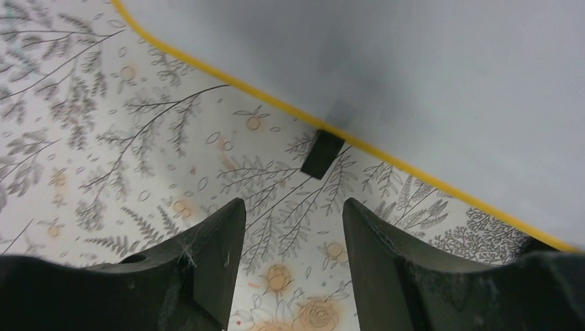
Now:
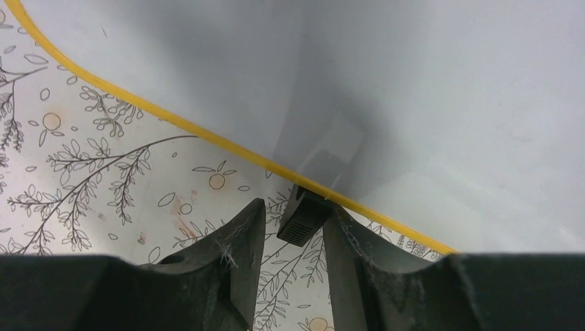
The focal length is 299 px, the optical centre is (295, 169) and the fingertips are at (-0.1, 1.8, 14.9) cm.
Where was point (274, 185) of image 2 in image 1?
[300, 128]
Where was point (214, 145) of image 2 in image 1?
[252, 93]
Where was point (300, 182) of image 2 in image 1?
[322, 126]
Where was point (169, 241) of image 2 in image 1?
[214, 172]
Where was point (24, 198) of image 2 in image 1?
[108, 135]
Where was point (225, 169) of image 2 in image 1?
[261, 112]
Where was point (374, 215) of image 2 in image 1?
[385, 157]
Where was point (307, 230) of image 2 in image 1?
[325, 169]
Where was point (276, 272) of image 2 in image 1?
[300, 202]
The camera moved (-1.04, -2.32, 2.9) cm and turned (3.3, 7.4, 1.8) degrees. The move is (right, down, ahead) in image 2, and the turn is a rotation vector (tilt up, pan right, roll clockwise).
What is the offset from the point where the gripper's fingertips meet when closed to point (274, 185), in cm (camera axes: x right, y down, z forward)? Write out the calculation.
Same point in image 1: (300, 128)
Lens distortion: small
With the camera's turn undone = (300, 128) rotated by (-3.3, -7.4, -1.8) degrees = (260, 146)
Parallax in y = 146 - 185 = -39 px
Pixels from centre = 146 - 169 = -23 px
Depth = (focal length * move down - pixels from centre * move ahead) / parallax = (299 * (-2.32) - (-23) * 2.9) / (-39) = (-693.68 - (-66.7)) / (-39) = -626.98 / (-39) = 16.1 cm
Right of the camera = (x - centre x) * depth / focal length = (274 - 295) * 16.1 / 299 = -1.1 cm
Down from the camera = (y - centre y) * depth / focal length = (185 - 169) * 16.1 / 299 = 0.9 cm
Offset = (right, down, depth) - fingertips = (-1.1, 0.9, 16.1) - (-0.1, 1.8, 14.9) = (-1.0, -0.9, 1.2) cm
Between the fingers? maybe
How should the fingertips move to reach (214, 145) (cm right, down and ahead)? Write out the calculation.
Same point in image 1: (252, 93)
Lens distortion: small
With the camera's turn undone = (252, 93) rotated by (-3.3, -7.4, -1.8) degrees = (210, 111)
Parallax in y = 111 - 145 = -34 px
Pixels from centre = 111 - 169 = -58 px
Depth = (focal length * move down - pixels from centre * move ahead) / parallax = (299 * (-2.32) - (-58) * 2.9) / (-34) = (-693.68 - (-168.2)) / (-34) = -525.48 / (-34) = 15.5 cm
Right of the camera = (x - centre x) * depth / focal length = (214 - 295) * 15.5 / 299 = -4.2 cm
Down from the camera = (y - centre y) * depth / focal length = (145 - 169) * 15.5 / 299 = -1.2 cm
Offset = (right, down, depth) - fingertips = (-4.2, -1.2, 15.5) - (-0.1, 1.8, 14.9) = (-4.1, -3.0, 0.6) cm
Between the fingers? no
